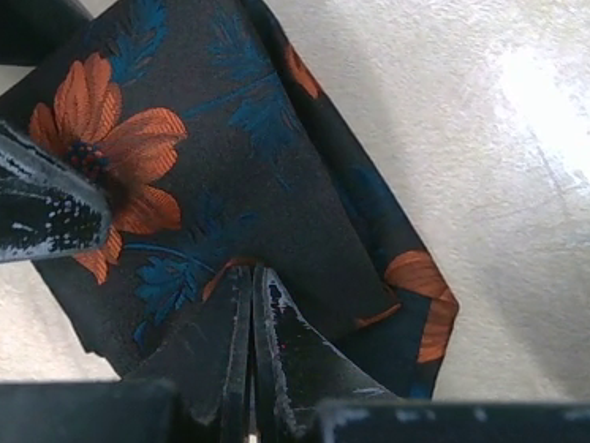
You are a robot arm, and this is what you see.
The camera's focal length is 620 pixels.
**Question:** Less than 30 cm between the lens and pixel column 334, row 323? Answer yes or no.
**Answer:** Yes.

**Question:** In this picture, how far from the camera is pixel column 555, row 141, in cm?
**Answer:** 15.7 cm.

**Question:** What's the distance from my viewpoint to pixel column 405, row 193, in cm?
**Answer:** 16.7 cm.

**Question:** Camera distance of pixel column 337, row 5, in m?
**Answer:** 0.163 m.

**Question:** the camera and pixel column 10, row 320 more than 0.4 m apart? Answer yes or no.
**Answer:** No.

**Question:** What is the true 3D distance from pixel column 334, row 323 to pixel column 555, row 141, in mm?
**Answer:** 71 mm.

